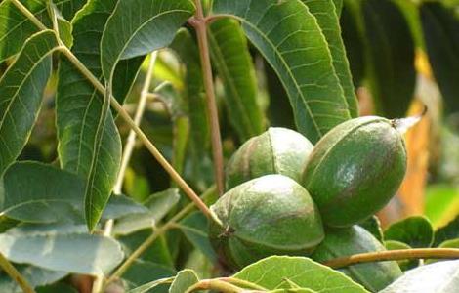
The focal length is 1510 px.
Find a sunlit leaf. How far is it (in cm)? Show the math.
Pixel: (236, 76)
Endpoints: (222, 20), (251, 136)
Apparent size = √((251 - 222)² + (136 - 20)²) = 120 px
True size ≈ 5.4 cm
Distance = focal length · true size / apparent size = 1510 · 5.4 / 120 = 68.0 cm
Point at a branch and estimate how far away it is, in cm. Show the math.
Pixel: (154, 237)
Endpoints: (105, 282), (214, 187)
Apparent size = √((214 - 105)² + (282 - 187)²) = 145 px
True size ≈ 6.2 cm
Distance = focal length · true size / apparent size = 1510 · 6.2 / 145 = 64.6 cm
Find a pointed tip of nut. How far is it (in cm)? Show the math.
Pixel: (408, 121)
Endpoints: (395, 128), (427, 111)
Apparent size = √((427 - 395)² + (128 - 111)²) = 36 px
True size ≈ 1.4 cm
Distance = focal length · true size / apparent size = 1510 · 1.4 / 36 = 58.7 cm
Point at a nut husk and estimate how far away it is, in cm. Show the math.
Pixel: (265, 221)
Endpoints: (209, 231), (317, 211)
Apparent size = √((317 - 209)² + (231 - 211)²) = 110 px
True size ≈ 3.9 cm
Distance = focal length · true size / apparent size = 1510 · 3.9 / 110 = 53.5 cm
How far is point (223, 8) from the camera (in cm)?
59.1
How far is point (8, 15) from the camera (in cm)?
55.8
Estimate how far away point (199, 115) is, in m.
0.734
